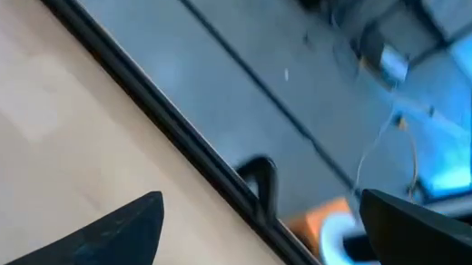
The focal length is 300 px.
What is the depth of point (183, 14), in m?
1.760
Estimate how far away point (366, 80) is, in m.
2.689
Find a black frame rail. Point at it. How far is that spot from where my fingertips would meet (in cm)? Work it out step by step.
Where the fingertips would meet: pixel (260, 208), depth ≈ 10.9 cm
Black frame rail: pixel (117, 63), depth ≈ 30.8 cm
Forward = object depth - fingertip depth = 30.8 - 10.9 = 19.9 cm
Right of the fingertips ≈ -13.0 cm
Down from the fingertips ≈ -11.8 cm
Straight-line distance = √(forward² + right² + down²) = √(19.9² + (-13.0)² + (-11.8)²) = 26.5 cm
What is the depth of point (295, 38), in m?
2.323
